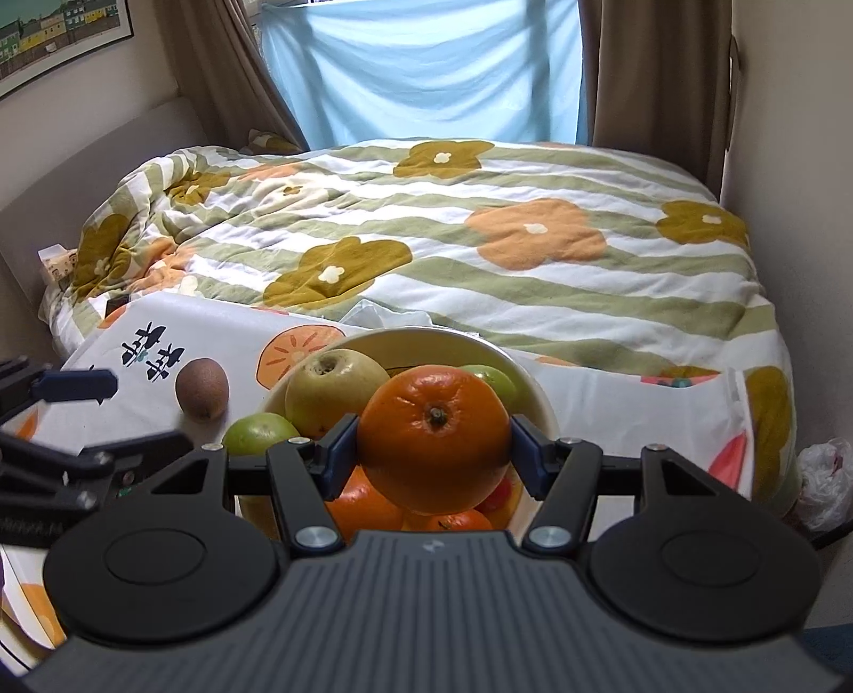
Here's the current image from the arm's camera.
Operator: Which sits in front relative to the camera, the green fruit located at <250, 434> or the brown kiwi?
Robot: the green fruit
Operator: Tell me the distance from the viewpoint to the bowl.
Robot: 0.297 metres
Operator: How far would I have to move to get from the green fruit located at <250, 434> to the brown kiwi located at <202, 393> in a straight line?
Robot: 0.121 metres
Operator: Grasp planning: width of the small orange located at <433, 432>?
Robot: 0.047 metres
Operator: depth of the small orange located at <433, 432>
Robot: 0.112 metres
